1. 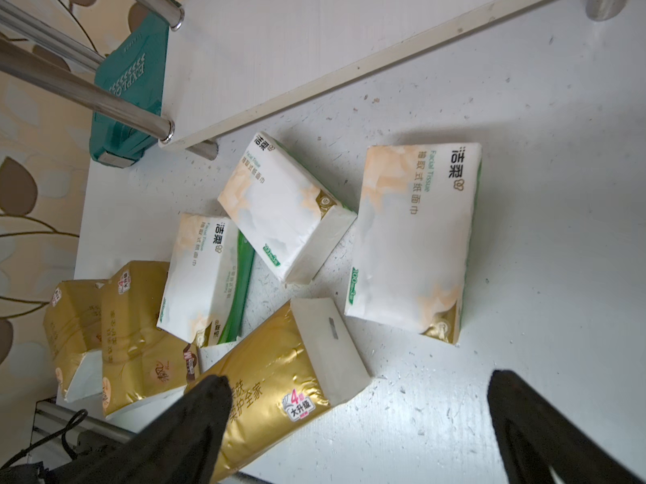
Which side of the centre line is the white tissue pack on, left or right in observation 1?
right
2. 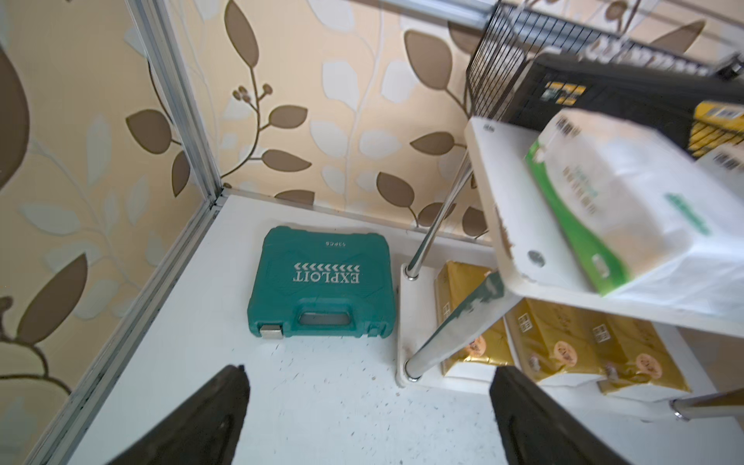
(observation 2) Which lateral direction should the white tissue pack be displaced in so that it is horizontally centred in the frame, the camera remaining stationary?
left
